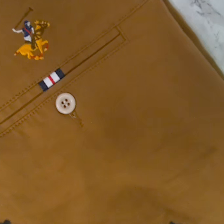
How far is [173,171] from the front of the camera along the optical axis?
0.653 feet

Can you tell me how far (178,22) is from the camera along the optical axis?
21.2 centimetres

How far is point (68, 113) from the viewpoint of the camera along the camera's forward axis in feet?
0.601

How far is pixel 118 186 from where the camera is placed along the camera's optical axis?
18.7cm

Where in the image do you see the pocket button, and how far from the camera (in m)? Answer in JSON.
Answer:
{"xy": [66, 103], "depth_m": 0.183}

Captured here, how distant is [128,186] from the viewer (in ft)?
0.618

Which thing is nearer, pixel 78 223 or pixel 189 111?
pixel 78 223

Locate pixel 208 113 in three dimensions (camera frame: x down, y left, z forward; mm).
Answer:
(1, -86, 213)

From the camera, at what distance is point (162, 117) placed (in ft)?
0.664

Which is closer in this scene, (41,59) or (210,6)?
(41,59)

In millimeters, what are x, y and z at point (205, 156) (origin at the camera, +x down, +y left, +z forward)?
(37, -81, 208)

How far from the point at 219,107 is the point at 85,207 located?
0.482 ft

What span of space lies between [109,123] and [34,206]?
88mm

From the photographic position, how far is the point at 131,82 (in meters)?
0.198

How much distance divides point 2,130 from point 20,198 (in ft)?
0.174

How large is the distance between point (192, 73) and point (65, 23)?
0.123 metres

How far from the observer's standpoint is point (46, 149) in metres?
0.176

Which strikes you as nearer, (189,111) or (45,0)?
(45,0)
